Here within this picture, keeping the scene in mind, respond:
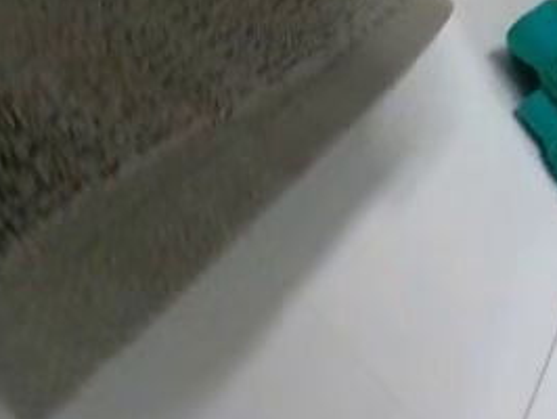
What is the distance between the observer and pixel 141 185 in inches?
6.43

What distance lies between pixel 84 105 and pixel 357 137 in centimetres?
8.4

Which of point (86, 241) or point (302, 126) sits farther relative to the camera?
point (302, 126)

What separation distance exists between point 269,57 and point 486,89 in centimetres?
10.4

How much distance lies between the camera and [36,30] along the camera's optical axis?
162mm

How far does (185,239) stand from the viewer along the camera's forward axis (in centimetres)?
17.0

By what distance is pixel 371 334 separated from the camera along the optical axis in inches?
7.59

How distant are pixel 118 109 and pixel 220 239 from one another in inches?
1.38

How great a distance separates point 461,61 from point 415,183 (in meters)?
0.07

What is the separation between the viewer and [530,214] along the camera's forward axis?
0.25m

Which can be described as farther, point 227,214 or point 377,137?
point 377,137

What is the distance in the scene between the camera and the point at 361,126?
22.4 centimetres

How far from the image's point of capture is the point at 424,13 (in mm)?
252

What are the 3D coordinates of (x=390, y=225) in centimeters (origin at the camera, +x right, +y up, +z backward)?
(2.9, -0.4, -21.4)

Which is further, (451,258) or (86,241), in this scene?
(451,258)

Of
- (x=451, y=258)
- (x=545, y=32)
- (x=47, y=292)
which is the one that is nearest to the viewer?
(x=47, y=292)

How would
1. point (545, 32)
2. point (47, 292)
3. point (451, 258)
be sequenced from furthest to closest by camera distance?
1. point (545, 32)
2. point (451, 258)
3. point (47, 292)

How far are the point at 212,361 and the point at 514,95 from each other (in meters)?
0.16

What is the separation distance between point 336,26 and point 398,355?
86mm

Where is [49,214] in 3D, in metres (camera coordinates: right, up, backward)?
(-0.041, -0.001, -0.148)

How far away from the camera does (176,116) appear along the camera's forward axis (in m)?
0.17

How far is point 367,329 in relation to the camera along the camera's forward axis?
19.2cm

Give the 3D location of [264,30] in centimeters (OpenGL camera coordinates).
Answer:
(-0.3, 4.4, -20.0)
